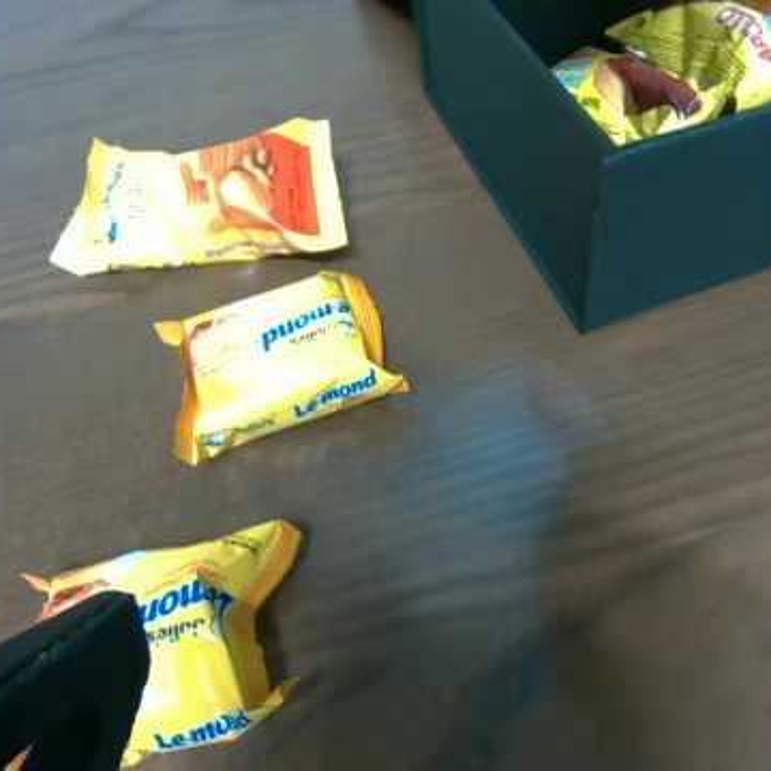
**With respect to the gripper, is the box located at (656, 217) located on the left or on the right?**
right

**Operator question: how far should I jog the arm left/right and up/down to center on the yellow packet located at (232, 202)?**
left 91 millimetres, then up 16 millimetres

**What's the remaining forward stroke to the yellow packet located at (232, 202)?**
about 214 millimetres

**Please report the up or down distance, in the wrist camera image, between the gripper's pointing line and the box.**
up 23 millimetres

